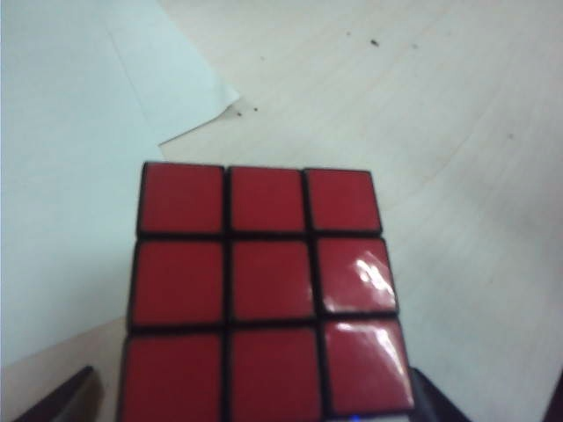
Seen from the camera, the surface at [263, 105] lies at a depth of 179 mm.
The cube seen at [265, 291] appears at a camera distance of 84 mm.
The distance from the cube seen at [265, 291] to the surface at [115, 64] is 138 mm.
